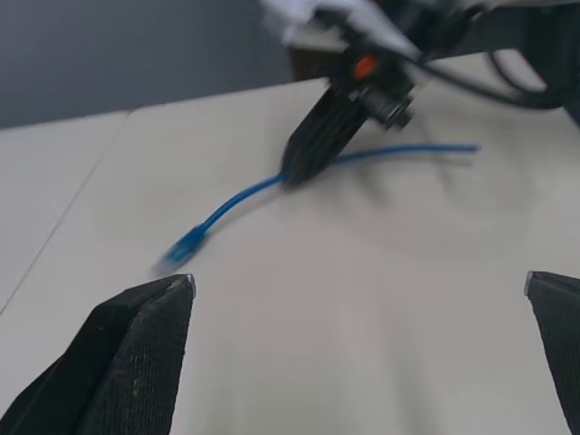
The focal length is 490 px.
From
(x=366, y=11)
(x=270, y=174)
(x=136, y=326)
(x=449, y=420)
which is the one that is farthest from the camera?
(x=270, y=174)

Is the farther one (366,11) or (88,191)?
(88,191)

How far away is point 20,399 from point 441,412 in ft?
0.604

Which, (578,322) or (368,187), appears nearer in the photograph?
(578,322)

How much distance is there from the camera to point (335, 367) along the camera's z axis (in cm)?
23.5

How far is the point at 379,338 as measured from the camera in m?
0.242

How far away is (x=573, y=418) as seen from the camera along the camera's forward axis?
7.9cm

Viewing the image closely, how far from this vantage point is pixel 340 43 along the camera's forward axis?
0.282 m

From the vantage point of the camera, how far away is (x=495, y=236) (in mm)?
281

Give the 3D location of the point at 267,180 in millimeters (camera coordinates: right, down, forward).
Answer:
(-16, -26, 352)

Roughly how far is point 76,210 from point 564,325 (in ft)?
1.276

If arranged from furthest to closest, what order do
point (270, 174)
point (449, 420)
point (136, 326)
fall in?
point (270, 174), point (449, 420), point (136, 326)

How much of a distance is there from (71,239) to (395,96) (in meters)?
0.254

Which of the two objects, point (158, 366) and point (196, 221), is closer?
point (158, 366)

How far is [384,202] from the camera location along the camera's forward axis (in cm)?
32.2

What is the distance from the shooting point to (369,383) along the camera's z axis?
22.4 cm

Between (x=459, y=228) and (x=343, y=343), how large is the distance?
106mm

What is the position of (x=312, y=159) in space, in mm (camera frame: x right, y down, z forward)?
(16, -39, 336)

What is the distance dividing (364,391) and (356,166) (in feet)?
0.600

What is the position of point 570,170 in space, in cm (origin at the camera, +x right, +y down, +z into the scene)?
(18.5, -3.1, 31.1)

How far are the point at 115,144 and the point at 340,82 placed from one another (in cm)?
27.7

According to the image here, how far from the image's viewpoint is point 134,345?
0.073m

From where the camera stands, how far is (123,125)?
52.4 cm
